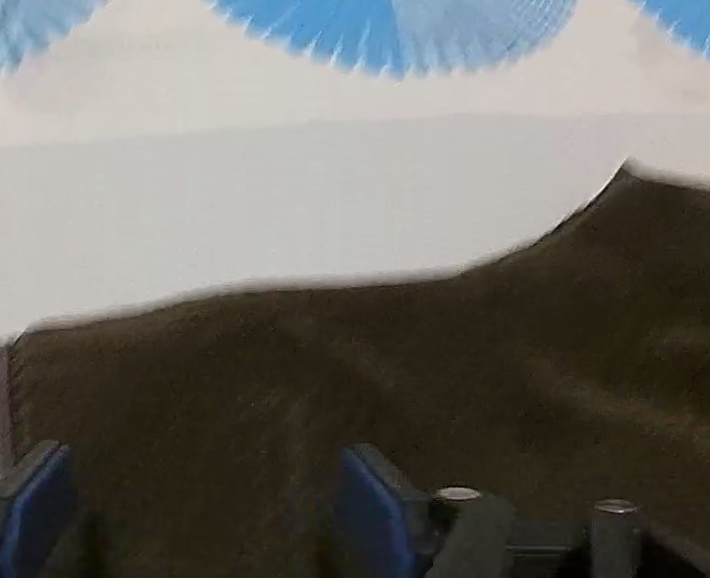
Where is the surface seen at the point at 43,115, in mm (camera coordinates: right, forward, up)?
(-162, 350, 92)

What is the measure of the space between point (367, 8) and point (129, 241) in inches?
8.54

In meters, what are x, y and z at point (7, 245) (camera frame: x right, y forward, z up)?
(-0.159, 0.307, 0.020)

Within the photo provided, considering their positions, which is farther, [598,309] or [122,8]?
[122,8]

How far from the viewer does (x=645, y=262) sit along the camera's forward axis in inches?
11.96

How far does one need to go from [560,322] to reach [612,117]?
177mm

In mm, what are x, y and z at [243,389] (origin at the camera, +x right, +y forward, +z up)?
(-36, 235, -33)

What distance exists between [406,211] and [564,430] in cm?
13.0

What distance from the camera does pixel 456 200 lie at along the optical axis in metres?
0.352

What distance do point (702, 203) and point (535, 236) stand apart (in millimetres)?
87

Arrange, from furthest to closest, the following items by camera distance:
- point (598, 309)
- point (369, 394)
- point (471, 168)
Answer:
point (471, 168) → point (598, 309) → point (369, 394)

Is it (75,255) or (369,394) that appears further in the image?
(75,255)

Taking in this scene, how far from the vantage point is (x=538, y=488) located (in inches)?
10.19

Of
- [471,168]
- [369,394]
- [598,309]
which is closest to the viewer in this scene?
[369,394]

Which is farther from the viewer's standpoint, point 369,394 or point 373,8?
point 373,8

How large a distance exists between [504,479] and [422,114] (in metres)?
0.203

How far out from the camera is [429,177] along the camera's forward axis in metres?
0.358

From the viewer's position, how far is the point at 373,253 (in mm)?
329

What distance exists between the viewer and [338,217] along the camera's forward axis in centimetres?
33.8

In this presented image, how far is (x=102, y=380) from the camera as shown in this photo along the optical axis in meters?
0.221

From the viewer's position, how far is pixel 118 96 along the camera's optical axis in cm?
36.2

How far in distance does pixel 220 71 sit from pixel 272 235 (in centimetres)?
11.3

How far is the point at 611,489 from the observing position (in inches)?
10.34
